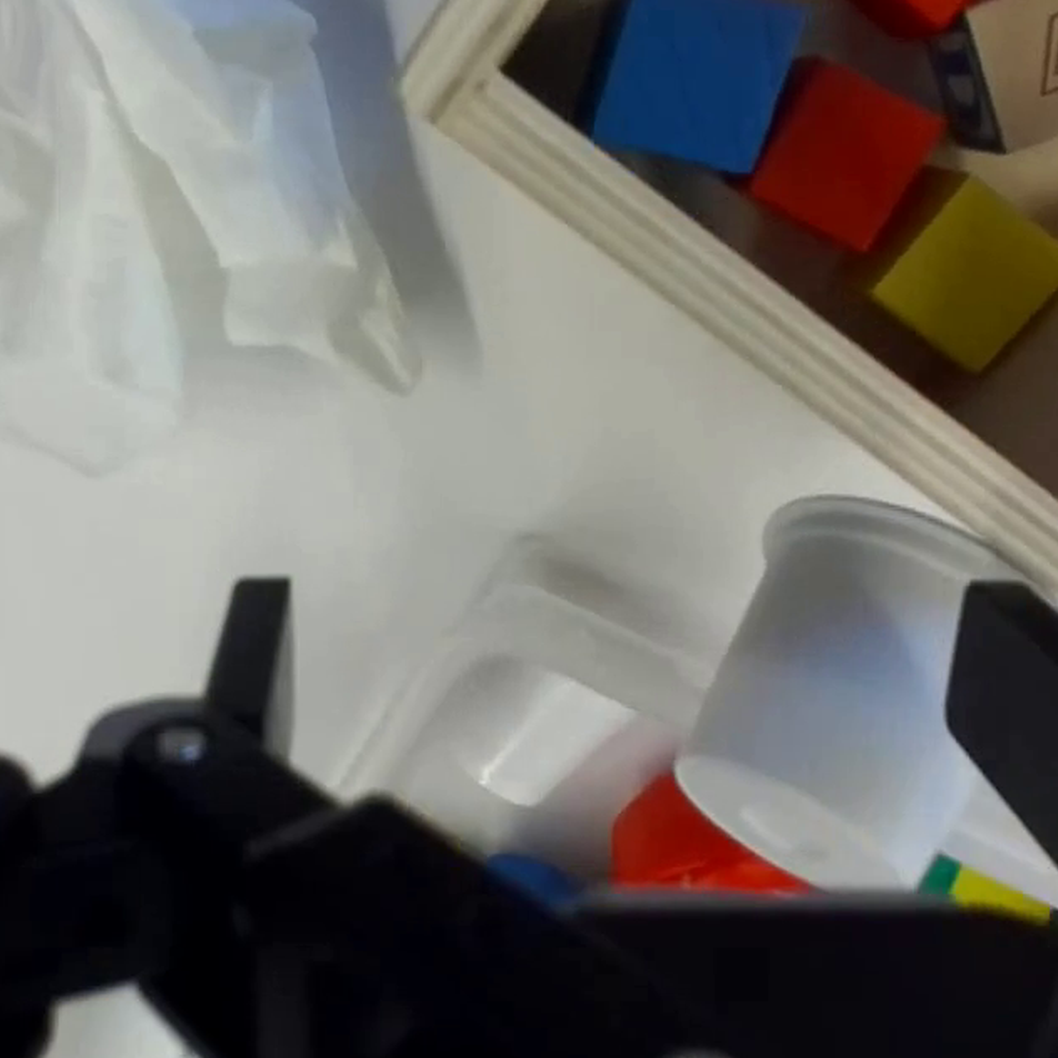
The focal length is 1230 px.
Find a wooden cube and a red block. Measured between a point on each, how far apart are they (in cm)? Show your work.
Wooden cube: pixel (1045, 66), depth ≈ 25.0 cm
Red block: pixel (852, 141), depth ≈ 27.4 cm
Offset across the image ≈ 3.2 cm
Depth offset = 27.4 - 25.0 = 2.4 cm
Total distance = √(offset across the image² + depth offset²) = √(3.2² + 2.4²) = 4.0 cm
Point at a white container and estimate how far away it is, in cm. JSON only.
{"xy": [822, 765], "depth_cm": 18.4}
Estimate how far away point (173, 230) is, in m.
0.27
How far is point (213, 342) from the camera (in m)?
0.28
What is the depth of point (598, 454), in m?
0.32
